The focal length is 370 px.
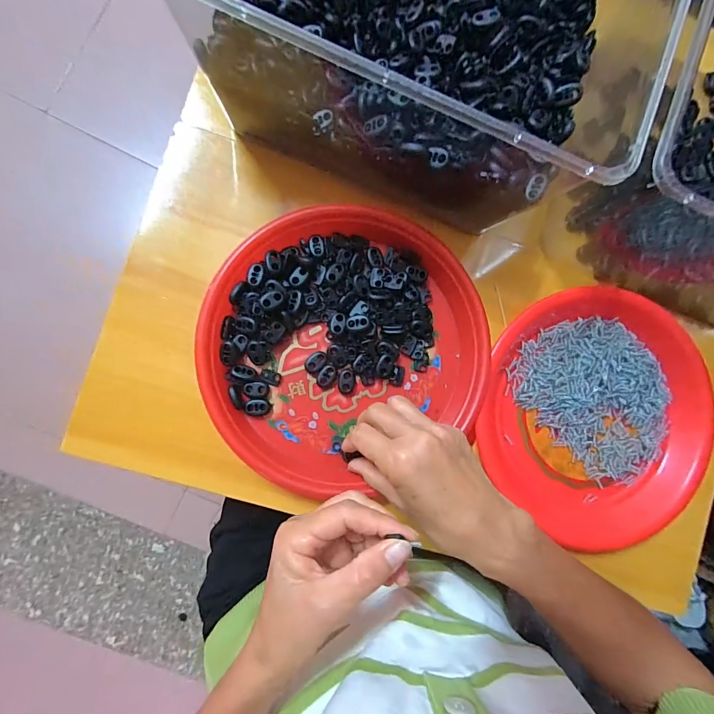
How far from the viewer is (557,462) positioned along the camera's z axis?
13.83 inches

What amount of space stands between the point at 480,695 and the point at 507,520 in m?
0.10

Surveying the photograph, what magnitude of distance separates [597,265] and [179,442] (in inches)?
16.70

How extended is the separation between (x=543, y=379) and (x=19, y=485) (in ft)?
3.20

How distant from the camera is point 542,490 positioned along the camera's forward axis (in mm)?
346

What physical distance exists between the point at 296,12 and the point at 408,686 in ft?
1.55

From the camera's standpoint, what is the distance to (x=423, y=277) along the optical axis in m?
0.34

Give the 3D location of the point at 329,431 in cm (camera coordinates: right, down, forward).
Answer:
(-2.4, 6.6, 32.2)

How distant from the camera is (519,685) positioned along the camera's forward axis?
22.3 centimetres

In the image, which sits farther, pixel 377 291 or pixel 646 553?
pixel 646 553

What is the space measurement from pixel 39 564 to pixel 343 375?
85.5cm

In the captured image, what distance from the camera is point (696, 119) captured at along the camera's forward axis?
401 millimetres

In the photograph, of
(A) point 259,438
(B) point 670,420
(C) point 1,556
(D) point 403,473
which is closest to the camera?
(D) point 403,473

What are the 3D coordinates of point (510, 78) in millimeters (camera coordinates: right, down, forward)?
(119, -215, 299)

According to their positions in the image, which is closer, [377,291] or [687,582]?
[377,291]

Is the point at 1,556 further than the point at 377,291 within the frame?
Yes

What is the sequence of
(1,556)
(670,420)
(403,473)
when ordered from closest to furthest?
1. (403,473)
2. (670,420)
3. (1,556)

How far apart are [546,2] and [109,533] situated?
1.02 meters

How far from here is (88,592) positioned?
728 millimetres

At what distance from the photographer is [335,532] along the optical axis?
0.22m

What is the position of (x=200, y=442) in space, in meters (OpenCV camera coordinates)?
(-0.139, 0.076, 0.320)

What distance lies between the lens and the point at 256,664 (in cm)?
21.4

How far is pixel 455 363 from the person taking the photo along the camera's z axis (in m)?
0.34
